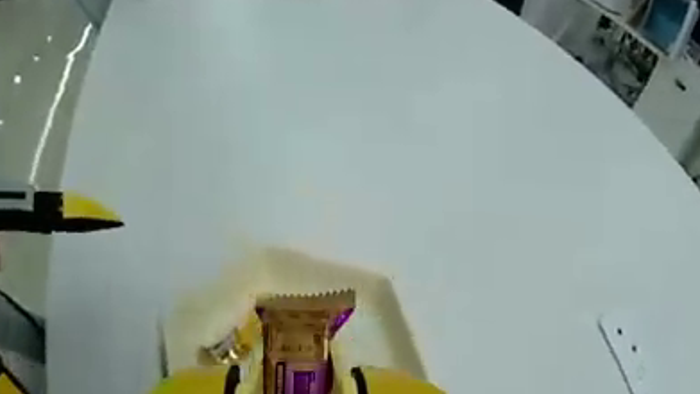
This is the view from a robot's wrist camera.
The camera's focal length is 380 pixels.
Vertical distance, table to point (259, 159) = 0 inches.
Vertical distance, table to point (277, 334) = 8 inches.
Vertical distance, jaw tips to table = 8 inches.
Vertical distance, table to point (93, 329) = 0 inches.
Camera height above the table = 13 inches.
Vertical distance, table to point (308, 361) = 8 inches.
